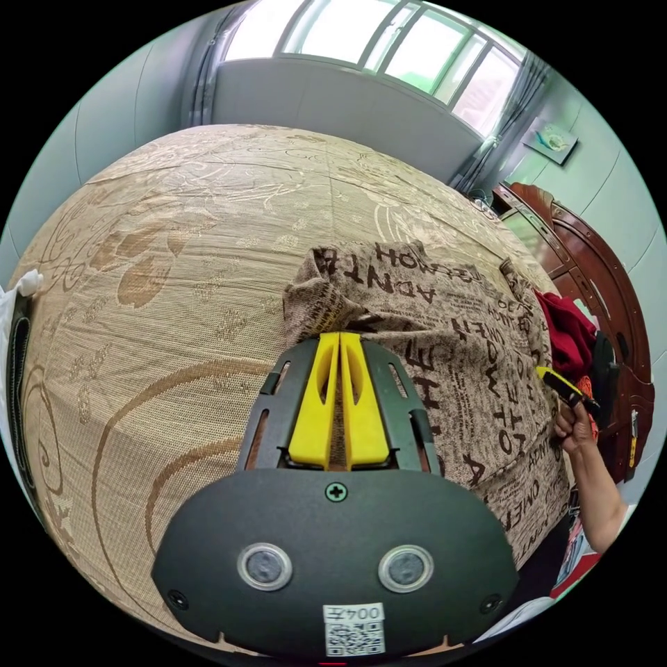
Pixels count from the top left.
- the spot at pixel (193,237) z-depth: 18.5 cm.
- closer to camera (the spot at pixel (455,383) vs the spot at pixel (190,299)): The spot at pixel (190,299).
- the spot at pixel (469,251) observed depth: 43.8 cm.
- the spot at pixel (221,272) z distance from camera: 17.6 cm.
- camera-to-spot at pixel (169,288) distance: 15.2 cm.
